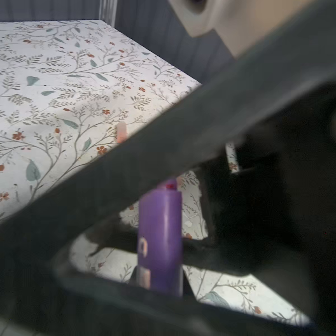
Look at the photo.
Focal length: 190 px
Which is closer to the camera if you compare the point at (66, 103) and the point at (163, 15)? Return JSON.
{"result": "point at (66, 103)"}
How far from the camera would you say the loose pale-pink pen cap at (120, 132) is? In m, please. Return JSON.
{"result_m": 0.302}
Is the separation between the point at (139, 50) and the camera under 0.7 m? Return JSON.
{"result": true}
